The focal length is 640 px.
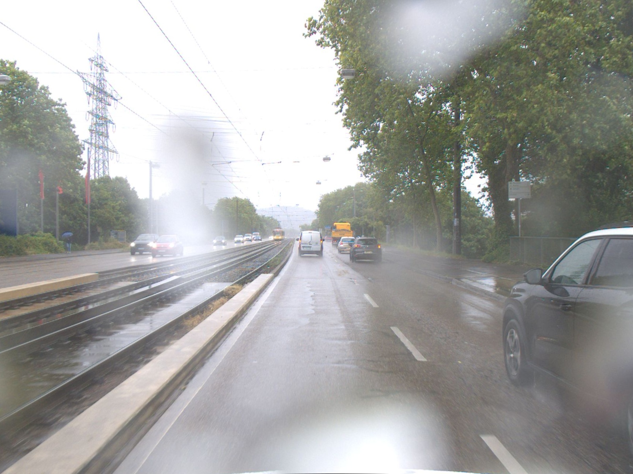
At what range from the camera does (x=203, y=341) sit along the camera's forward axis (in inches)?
336

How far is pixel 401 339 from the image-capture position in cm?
960

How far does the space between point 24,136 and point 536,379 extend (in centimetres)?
4319

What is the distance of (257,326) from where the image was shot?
35.4ft

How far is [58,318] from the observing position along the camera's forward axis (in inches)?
477

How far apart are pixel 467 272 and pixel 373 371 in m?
17.6

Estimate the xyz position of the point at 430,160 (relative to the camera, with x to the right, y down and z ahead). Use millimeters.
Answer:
(7803, -4992, 43465)

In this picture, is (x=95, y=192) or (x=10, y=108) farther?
(x=95, y=192)

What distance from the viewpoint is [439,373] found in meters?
7.00

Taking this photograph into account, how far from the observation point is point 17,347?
9.94 m

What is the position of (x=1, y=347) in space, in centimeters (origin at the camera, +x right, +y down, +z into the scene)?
(-473, 159, 974)

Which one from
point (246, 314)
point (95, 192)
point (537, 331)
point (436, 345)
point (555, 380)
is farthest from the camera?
point (95, 192)

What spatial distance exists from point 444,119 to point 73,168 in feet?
87.9

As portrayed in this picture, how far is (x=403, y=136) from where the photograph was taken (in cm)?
4114

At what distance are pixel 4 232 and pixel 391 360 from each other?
4829 centimetres

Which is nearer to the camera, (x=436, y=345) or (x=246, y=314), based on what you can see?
(x=436, y=345)

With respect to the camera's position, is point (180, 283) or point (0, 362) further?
point (180, 283)

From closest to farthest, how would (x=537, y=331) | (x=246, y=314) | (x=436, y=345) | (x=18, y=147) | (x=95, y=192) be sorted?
(x=537, y=331), (x=436, y=345), (x=246, y=314), (x=18, y=147), (x=95, y=192)

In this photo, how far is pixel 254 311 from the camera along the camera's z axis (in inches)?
501

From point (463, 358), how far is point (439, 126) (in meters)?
40.1

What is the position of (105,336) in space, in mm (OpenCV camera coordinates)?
(-3648, 1647, 11169)

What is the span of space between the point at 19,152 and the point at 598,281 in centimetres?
4402

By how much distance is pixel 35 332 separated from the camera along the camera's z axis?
35.1 ft
